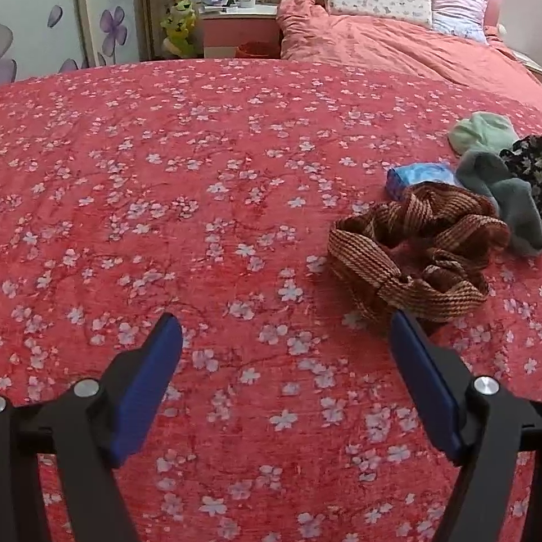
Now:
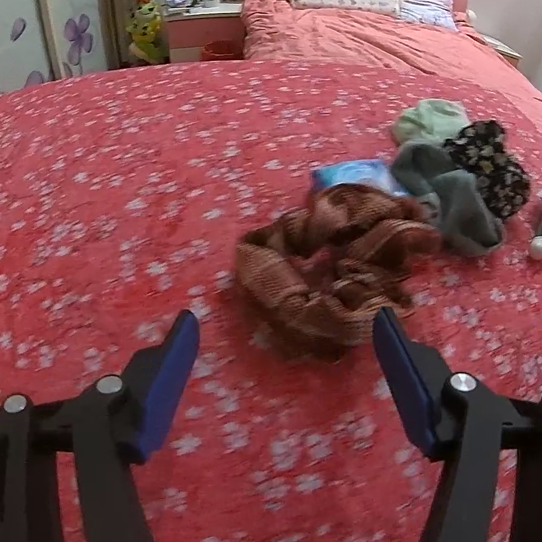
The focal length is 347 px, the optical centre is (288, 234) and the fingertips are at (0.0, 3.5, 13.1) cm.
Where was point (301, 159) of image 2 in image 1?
[371, 159]
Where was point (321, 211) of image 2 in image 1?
[413, 204]
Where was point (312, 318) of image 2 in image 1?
[407, 299]
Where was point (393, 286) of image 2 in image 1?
[475, 273]
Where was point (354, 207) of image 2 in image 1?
[437, 203]
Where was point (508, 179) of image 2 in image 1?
out of view
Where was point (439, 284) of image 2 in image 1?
[499, 279]
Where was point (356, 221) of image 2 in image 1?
[441, 215]
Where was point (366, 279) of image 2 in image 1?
[455, 265]
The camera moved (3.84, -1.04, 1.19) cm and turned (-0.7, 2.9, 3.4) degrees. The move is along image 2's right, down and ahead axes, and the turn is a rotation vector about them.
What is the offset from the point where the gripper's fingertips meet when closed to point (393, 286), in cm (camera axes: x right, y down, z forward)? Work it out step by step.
Same point in image 1: (475, 273)
Lens distortion: too large to triangulate
Depth by eye ≈ 14.0 cm
Right of the camera ≈ 4.4 cm
Down from the camera ≈ 2.2 cm
From the fingertips = (right, down, depth) - fingertips = (4.4, 2.2, 14.0) - (0.0, 3.5, 13.1) = (4.4, -1.3, 0.9) cm
Would the fingertips close on that exact spot? maybe
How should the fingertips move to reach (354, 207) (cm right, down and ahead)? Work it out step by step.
Same point in image 1: (437, 203)
Lens distortion: too large to triangulate
Depth by eye ≈ 15.8 cm
Right of the camera = (x - centre x) · depth / focal length = (354 - 288) · 15.8 / 347 = 3.0 cm
Down from the camera = (y - centre y) · depth / focal length = (207 - 234) · 15.8 / 347 = -1.2 cm
From the fingertips = (right, down, depth) - fingertips = (3.0, -1.2, 15.8) - (0.0, 3.5, 13.1) = (3.0, -4.7, 2.7) cm
Would the fingertips close on that exact spot? no
